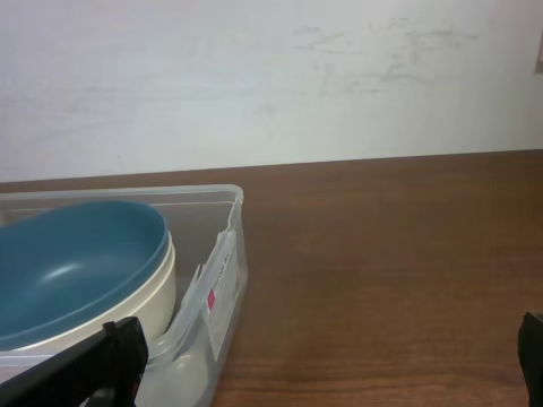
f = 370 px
How far forward of the tool tip is the blue bowl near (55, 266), along the tool axis?
A) 32.6 centimetres
B) 21.1 centimetres
=> B)
Which way is the blue bowl, left or right of the gripper jaws?
A) left
B) right
=> A)
Where along the depth axis is the container near (198, 209), counting from the camera?
A) 34.1 centimetres
B) 19.8 centimetres
=> A)
